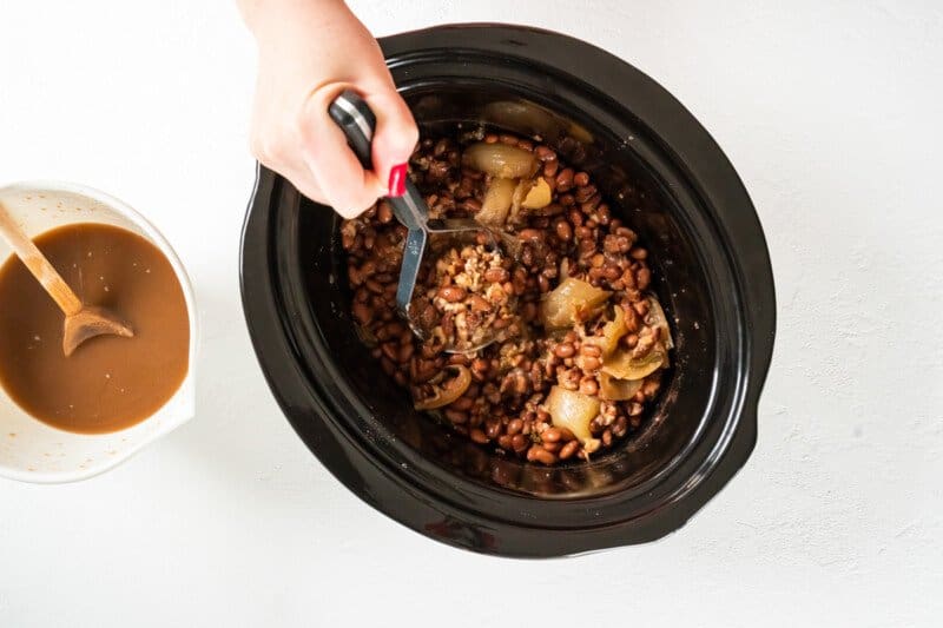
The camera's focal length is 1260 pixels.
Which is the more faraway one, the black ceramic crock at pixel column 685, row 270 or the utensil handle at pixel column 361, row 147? black ceramic crock
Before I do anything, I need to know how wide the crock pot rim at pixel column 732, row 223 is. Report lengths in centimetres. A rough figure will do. 28
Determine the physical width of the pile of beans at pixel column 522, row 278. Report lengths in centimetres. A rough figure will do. 16
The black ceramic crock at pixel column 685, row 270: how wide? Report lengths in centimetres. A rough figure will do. 28
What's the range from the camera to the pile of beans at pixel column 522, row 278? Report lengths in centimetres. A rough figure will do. 76
